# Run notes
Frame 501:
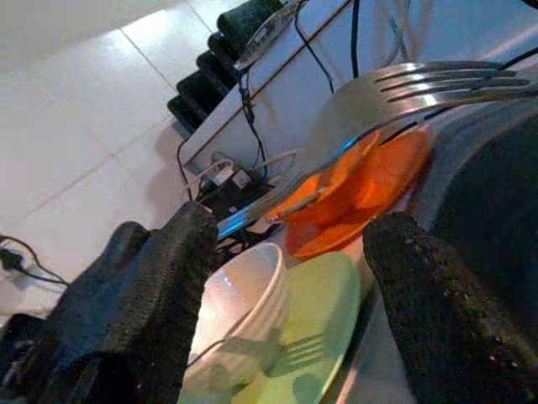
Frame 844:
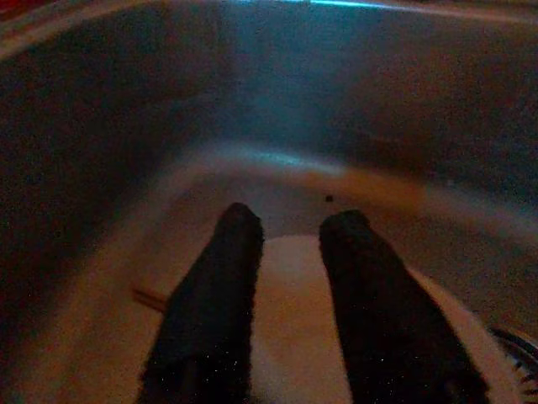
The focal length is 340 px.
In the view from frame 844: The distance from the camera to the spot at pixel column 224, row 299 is 6.1 centimetres.
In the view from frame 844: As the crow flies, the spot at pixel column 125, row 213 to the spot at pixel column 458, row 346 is 28.4 centimetres.
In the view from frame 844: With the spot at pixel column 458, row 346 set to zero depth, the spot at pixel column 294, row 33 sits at 20.3 centimetres.
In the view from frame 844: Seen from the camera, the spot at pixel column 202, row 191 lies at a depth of 32.1 centimetres.
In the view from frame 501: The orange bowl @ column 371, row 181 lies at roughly 41.0 centimetres from the camera.
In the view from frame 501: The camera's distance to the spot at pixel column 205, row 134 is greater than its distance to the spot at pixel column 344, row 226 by 38.6 centimetres.
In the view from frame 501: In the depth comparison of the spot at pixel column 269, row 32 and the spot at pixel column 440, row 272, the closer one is the spot at pixel column 440, row 272.
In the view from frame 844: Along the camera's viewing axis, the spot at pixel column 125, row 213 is 29.3 centimetres out.
